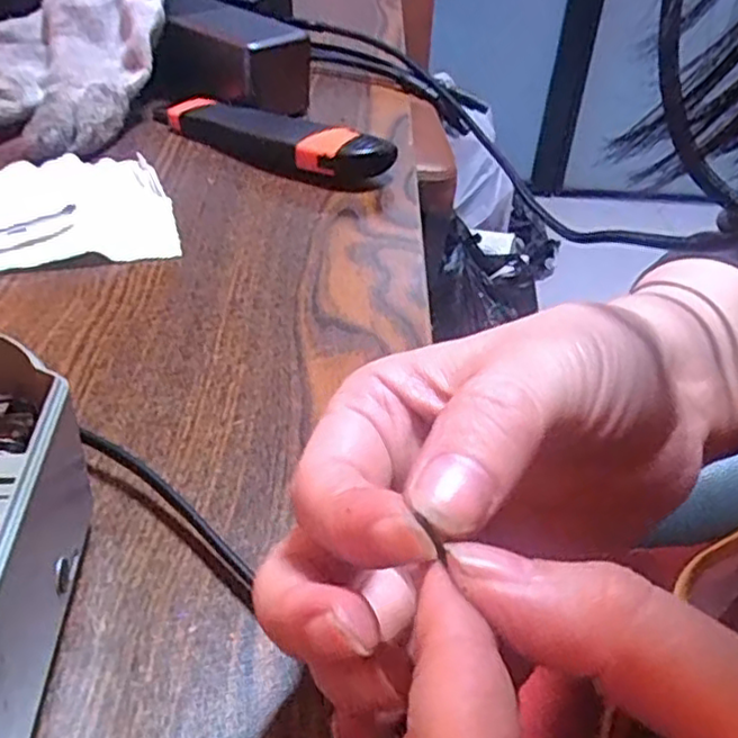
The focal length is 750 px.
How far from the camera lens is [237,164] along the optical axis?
0.423 meters

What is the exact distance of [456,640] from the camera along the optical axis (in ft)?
0.335

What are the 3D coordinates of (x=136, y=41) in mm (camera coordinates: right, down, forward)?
(-139, -197, 451)

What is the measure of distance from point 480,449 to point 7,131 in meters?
0.391

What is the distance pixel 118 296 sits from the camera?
12.44 inches

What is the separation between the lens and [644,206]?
1.883 m

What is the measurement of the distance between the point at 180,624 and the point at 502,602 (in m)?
0.121

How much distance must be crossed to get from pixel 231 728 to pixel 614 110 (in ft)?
6.269

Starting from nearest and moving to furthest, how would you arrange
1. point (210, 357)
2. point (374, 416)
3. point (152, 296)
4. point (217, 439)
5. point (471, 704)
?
point (471, 704) < point (374, 416) < point (217, 439) < point (210, 357) < point (152, 296)

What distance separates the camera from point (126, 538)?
8.72 inches

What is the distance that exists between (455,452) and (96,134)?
359 millimetres

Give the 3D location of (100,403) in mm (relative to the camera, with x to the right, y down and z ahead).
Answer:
(-95, 12, 265)

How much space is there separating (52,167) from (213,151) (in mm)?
88

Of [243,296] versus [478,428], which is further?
[243,296]

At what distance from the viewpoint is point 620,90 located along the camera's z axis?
1.783 metres

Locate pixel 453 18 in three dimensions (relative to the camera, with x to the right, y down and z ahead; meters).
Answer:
(0.172, -0.710, 1.522)

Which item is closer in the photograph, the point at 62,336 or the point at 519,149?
the point at 62,336

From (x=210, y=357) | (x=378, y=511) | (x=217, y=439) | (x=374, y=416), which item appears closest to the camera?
(x=378, y=511)

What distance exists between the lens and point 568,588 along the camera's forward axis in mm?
107

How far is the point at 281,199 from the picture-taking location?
15.71 inches

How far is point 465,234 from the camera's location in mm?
1307

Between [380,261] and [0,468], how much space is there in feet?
0.673

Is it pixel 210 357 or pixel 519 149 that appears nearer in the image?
pixel 210 357
